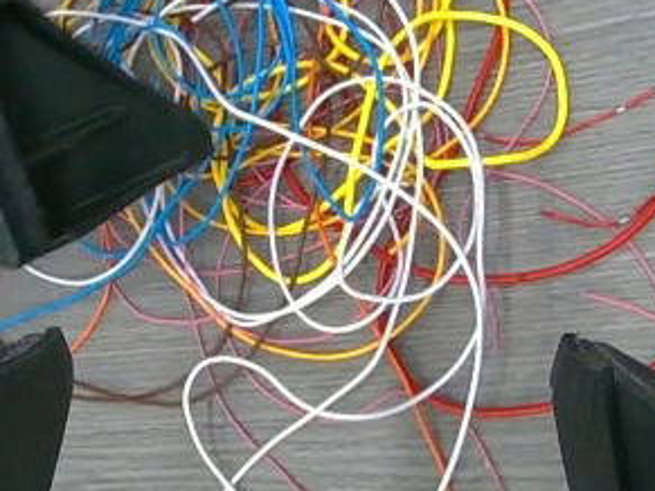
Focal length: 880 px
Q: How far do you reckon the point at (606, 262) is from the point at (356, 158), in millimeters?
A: 90
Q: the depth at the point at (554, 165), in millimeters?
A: 305
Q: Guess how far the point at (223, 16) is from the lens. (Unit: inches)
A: 13.1
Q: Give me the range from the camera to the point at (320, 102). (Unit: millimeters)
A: 319
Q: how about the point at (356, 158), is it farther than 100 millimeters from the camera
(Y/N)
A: Y
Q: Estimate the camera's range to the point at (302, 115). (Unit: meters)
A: 0.337
